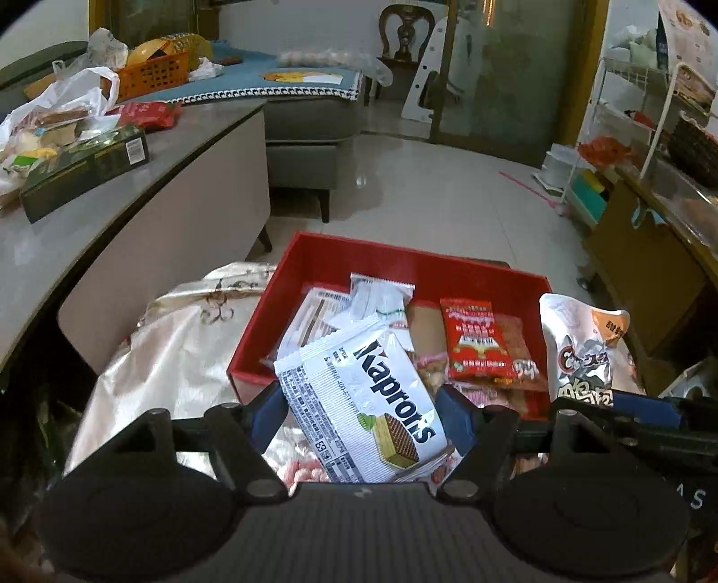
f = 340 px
Query: How far is point x=355, y=221 located from point x=596, y=380?
[A] 47.6 centimetres [B] 91.7 centimetres [C] 176.8 centimetres
Result: [B]
Query: Need to know the nearer one: point x=606, y=115 or point x=177, y=184.
[A] point x=177, y=184 [B] point x=606, y=115
Result: [A]
Query: From the camera's point of view, is point x=355, y=221 more than 200 centimetres away?
[A] No [B] Yes
Result: [A]
Query: What's the camera's distance to point x=122, y=401?
[A] 4.4 centimetres [B] 25.2 centimetres [C] 7.8 centimetres [D] 14.1 centimetres
Result: [B]
Query: Work out how far point x=596, y=380 is from the camera's viewpoint.
[A] 14.0 centimetres [B] 29.5 centimetres [C] 62.0 centimetres
Result: [A]
Query: Which one is less deep in the scene, point x=442, y=159 or point x=207, y=338?
[A] point x=207, y=338 [B] point x=442, y=159
Result: [A]
